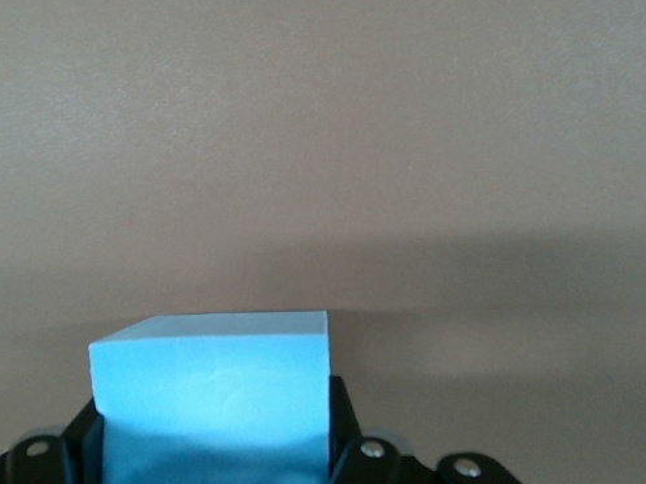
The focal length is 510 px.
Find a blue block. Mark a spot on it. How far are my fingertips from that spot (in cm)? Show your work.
Where the fingertips would meet: pixel (228, 400), depth ≈ 16.4 cm
Blue block: pixel (213, 400), depth ≈ 12.5 cm
Forward = object depth - fingertip depth = 12.5 - 16.4 = -3.9 cm
Right of the fingertips ≈ -0.1 cm
Down from the fingertips ≈ -1.4 cm
Straight-line distance = sqrt(forward^2 + right^2 + down^2) = sqrt((-3.9)^2 + (-0.1)^2 + (-1.4)^2) = 4.1 cm
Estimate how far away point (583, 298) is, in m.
0.177
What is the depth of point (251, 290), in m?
0.186
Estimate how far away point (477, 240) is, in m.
0.178
